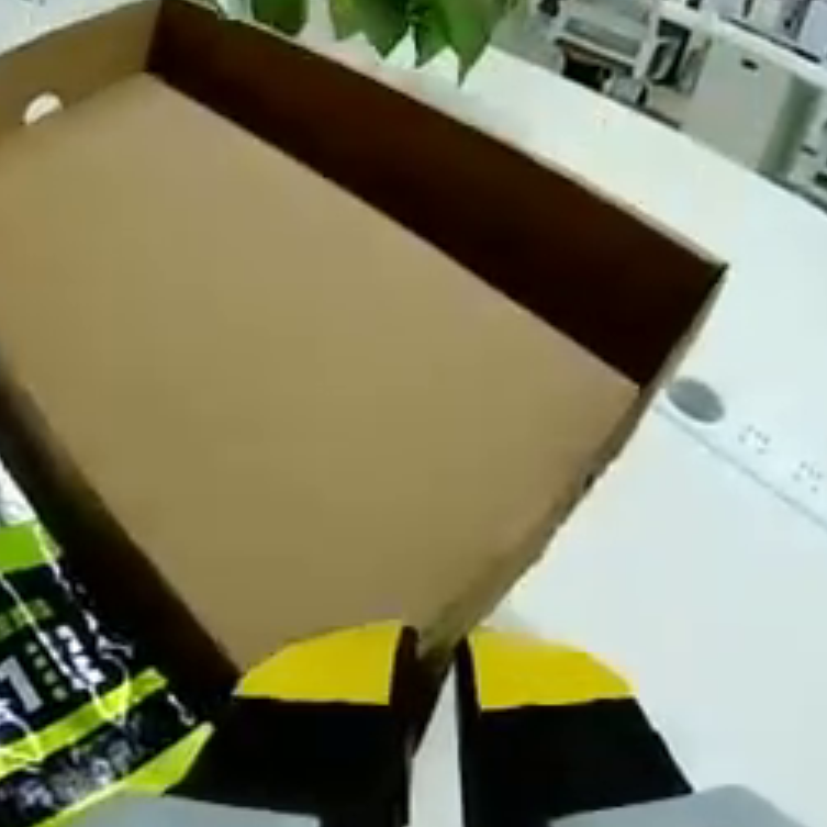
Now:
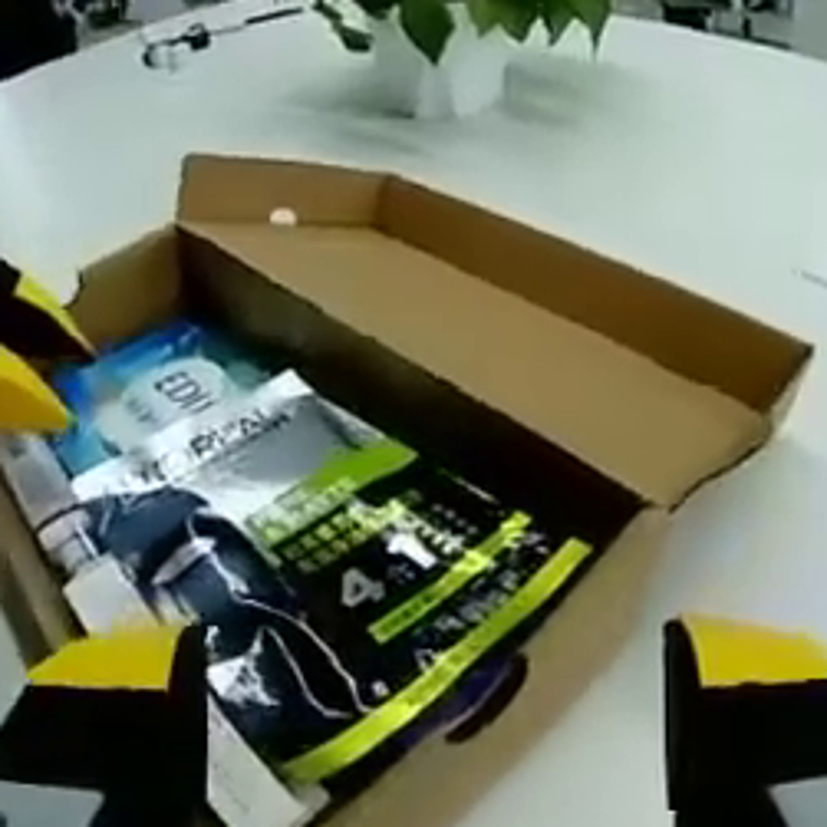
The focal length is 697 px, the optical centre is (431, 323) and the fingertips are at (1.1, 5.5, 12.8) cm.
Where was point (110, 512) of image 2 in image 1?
out of view
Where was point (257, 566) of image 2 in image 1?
out of view
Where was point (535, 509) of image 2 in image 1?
[171, 667]
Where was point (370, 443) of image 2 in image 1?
[16, 521]
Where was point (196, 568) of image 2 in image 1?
out of view
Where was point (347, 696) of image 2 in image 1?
out of view
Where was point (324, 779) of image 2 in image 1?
out of view
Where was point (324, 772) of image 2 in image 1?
out of view
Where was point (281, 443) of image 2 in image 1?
out of view
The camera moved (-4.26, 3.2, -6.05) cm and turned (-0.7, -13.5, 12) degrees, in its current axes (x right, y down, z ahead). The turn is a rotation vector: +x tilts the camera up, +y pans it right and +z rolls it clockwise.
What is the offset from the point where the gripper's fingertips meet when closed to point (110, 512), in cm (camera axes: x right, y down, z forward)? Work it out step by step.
In image 1: out of view, so can't triangulate
Depth ≈ 23.0 cm
Right of the camera ≈ -11.8 cm
Down from the camera ≈ 7.0 cm
From the fingertips = (right, down, depth) - fingertips = (-11.8, 7.0, 23.0) - (1.1, 5.5, 12.8) = (-12.9, 1.5, 10.2) cm
Would the fingertips close on that exact spot? no
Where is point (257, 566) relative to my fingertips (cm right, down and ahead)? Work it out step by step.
In image 1: out of view, so can't triangulate
Depth ≈ 20.7 cm
Right of the camera ≈ -5.5 cm
Down from the camera ≈ 7.7 cm
From the fingertips = (right, down, depth) - fingertips = (-5.5, 7.7, 20.7) - (1.1, 5.5, 12.8) = (-6.6, 2.2, 7.9) cm
Would the fingertips close on that exact spot? no
